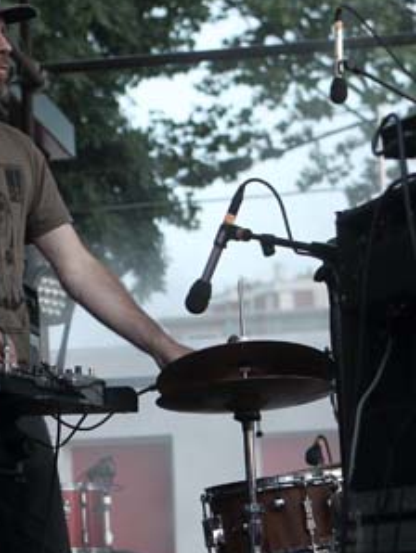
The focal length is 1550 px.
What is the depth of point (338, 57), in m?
4.131
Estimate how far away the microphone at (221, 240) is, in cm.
374.6
